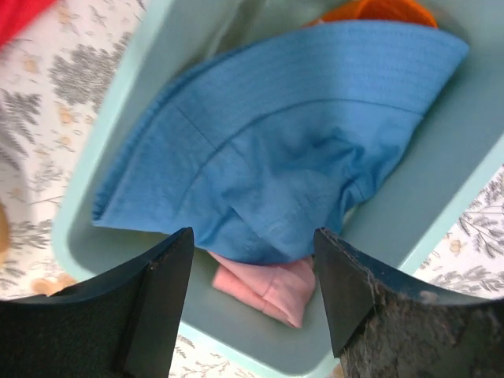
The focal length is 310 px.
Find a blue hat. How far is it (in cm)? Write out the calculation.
Location: (254, 151)
Edges: (185, 73), (374, 193)
Size in pixels = √((374 − 185)² + (193 − 73)²) = 224 px
Physical size ≈ 18.0 cm
Distance = focal length × physical size ÷ size in pixels = 310 × 18.0 ÷ 224 = 24.9 cm
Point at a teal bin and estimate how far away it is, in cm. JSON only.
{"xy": [455, 150], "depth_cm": 19.4}
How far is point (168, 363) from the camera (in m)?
0.109
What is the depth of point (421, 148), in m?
0.232
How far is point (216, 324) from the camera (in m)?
0.222
